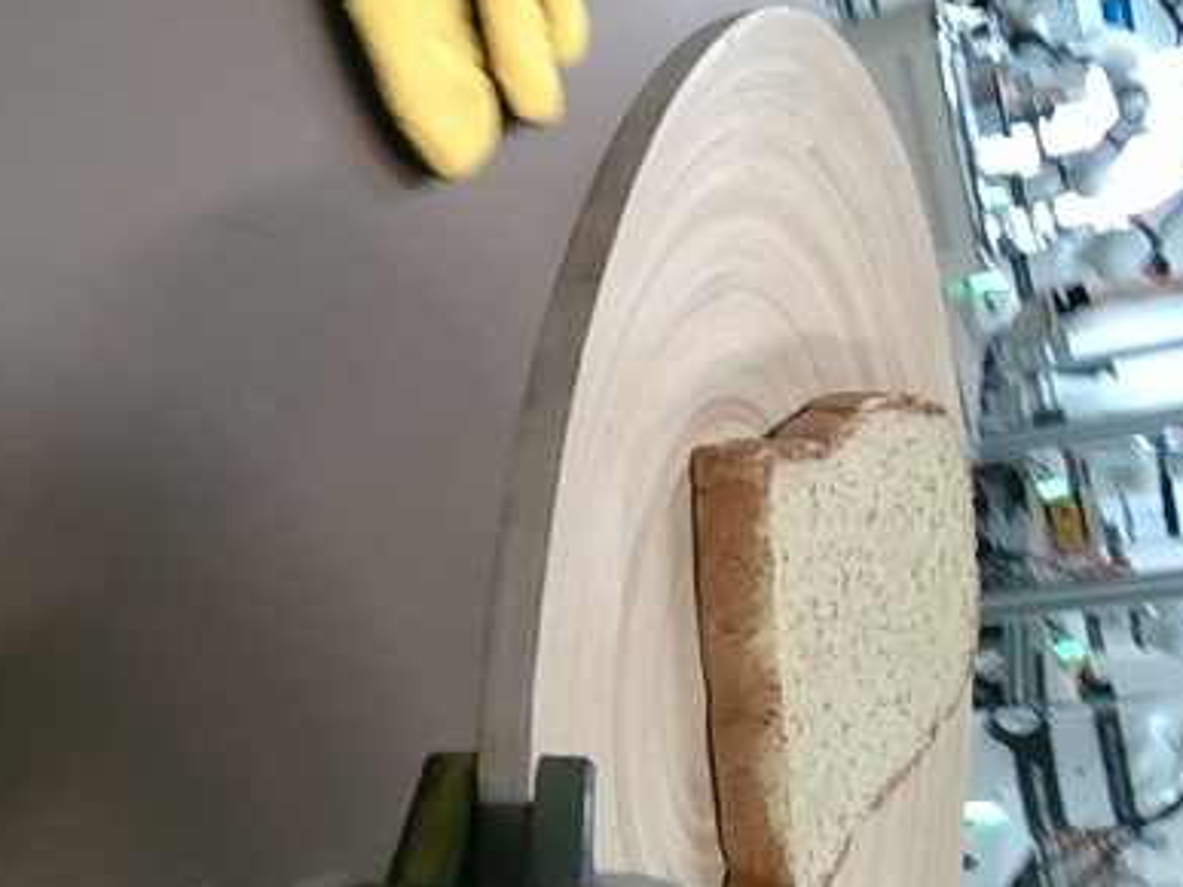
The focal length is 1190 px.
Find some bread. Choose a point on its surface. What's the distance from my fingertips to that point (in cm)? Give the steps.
Where the fingertips would meet: pixel (504, 871), depth ~ 16.4 cm
Bread: pixel (836, 524), depth ~ 28.4 cm
Forward = object depth - fingertip depth = 28.4 - 16.4 = 12.0 cm
Right of the fingertips ~ 7.2 cm
Down from the fingertips ~ -3.8 cm
Distance = sqrt(forward**2 + right**2 + down**2) = sqrt(12.0**2 + 7.2**2 + (-3.8)**2) = 14.5 cm
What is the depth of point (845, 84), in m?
0.292
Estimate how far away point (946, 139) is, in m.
0.995
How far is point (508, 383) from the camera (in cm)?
53.4
